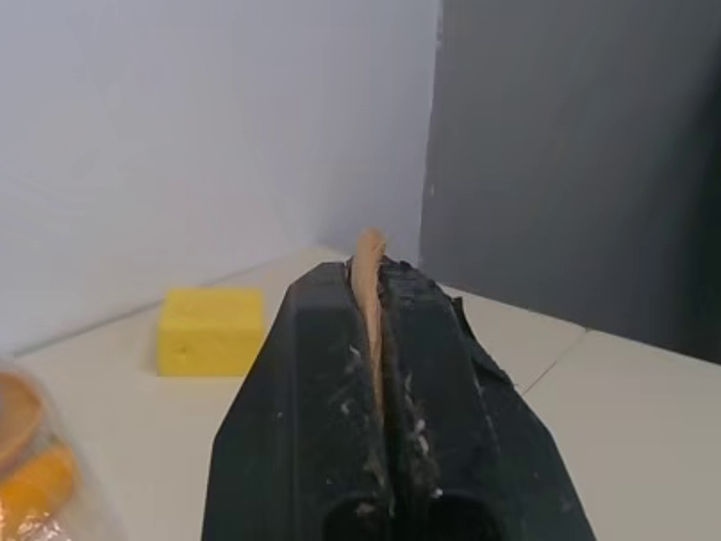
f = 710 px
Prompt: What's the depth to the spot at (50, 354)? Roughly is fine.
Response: 0.63m

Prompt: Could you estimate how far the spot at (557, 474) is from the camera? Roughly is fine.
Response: 0.07m

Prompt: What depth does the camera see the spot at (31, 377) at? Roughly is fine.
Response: 0.52m

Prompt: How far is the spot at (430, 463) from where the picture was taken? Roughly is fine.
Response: 0.06m

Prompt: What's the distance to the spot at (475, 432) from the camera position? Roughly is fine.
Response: 0.06m

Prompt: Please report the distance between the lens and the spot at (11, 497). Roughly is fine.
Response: 0.40m

